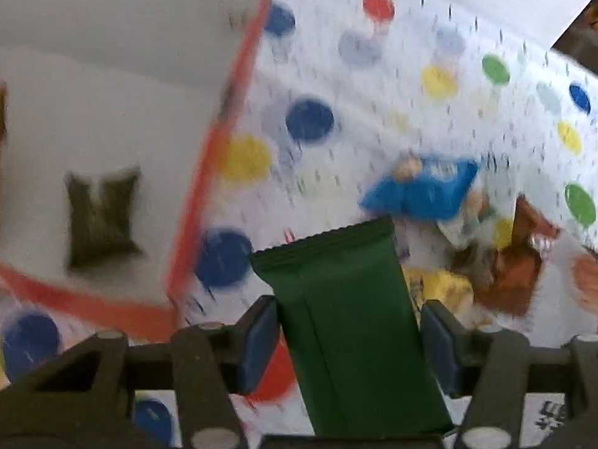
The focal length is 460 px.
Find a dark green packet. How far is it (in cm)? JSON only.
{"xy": [340, 288], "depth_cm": 15.0}
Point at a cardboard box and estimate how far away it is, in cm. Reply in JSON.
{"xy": [123, 62], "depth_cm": 32.5}
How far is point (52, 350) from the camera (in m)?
0.224
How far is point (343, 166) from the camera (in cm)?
36.3
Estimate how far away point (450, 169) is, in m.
0.333
